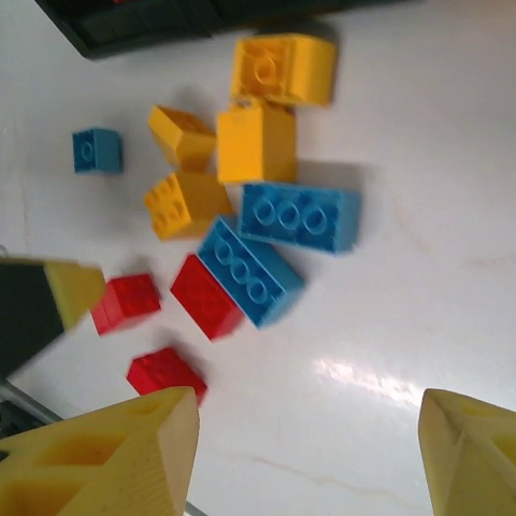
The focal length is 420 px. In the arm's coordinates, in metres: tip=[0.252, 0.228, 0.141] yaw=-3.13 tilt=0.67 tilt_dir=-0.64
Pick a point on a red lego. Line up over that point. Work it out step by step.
Red lego: pixel (199, 292)
Going straight down, the gripper lands at: (450, 310)
Error right in the image ≈ -0.148 m
Error up in the image ≈ -0.002 m
Image right, in the arm's axes = (cos(yaw), sin(yaw)) = (cos(-3.13), sin(-3.13)) = (-1.000, -0.012)
Image up, in the arm's axes = (-sin(yaw), cos(yaw)) = (0.012, -1.000)
Move = error right × image right + error up × image up = -0.148 × (-1.000, -0.012) + (-0.002) × (0.012, -1.000) = (0.148, 0.004) m
Goal = tip + move = (0.252, 0.228) + (0.148, 0.004) = (0.400, 0.232) m
Distance to move = √(0.148² + 0.004²) = 0.148 m
Lined up already (within 0.02 m)? 0.148 ≥ 0.02, so no
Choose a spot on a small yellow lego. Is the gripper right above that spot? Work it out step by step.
Small yellow lego: pixel (285, 69)
Going straight down, the gripper lands at: (450, 310)
Error right in the image ≈ -0.080 m
Error up in the image ≈ 0.120 m
Image right, in the arm's axes = (cos(yaw), sin(yaw)) = (cos(-3.13), sin(-3.13)) = (-1.000, -0.012)
Image up, in the arm's axes = (-sin(yaw), cos(yaw)) = (0.012, -1.000)
Move = error right × image right + error up × image up = -0.080 × (-1.000, -0.012) + 0.120 × (0.012, -1.000) = (0.081, -0.119) m
Goal = tip + move = (0.252, 0.228) + (0.081, -0.119) = (0.333, 0.109) m
Distance to move = √(0.081² + (-0.119)²) = 0.144 m
Lined up (within 0.02 m)? 0.144 ≥ 0.02, so no
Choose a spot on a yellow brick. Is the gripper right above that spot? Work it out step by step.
Yellow brick: pixel (256, 134)
Going straight down, the gripper lands at: (450, 310)
Error right in the image ≈ -0.092 m
Error up in the image ≈ 0.087 m
Image right, in the arm's axes = (cos(yaw), sin(yaw)) = (cos(-3.13), sin(-3.13)) = (-1.000, -0.012)
Image up, in the arm's axes = (-sin(yaw), cos(yaw)) = (0.012, -1.000)
Move = error right × image right + error up × image up = -0.092 × (-1.000, -0.012) + 0.087 × (0.012, -1.000) = (0.093, -0.086) m
Goal = tip + move = (0.252, 0.228) + (0.093, -0.086) = (0.345, 0.142) m
Distance to move = √(0.093² + (-0.086)²) = 0.127 m
Lined up (within 0.02 m)? 0.127 ≥ 0.02, so no
